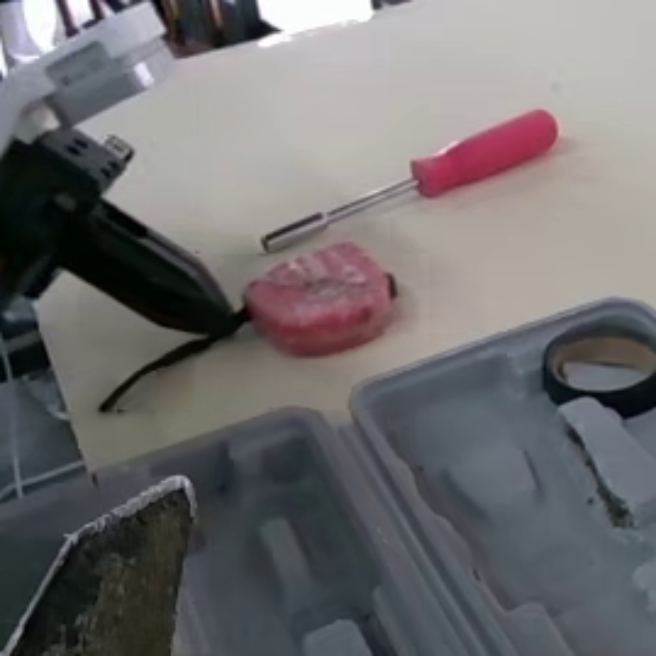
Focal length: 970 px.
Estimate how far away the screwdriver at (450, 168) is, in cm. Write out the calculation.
Actual span: about 16.3 cm
Edge pixels: (263, 249), (557, 123)
Span in pixels = sqrt((557 - 263)^2 + (249 - 123)^2) = 320 px
Distance = focal length * actual span / span in pixels = 970 * 16.3 / 320 = 49.4 cm
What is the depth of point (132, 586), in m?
0.083
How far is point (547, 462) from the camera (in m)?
0.311
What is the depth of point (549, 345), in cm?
34.3
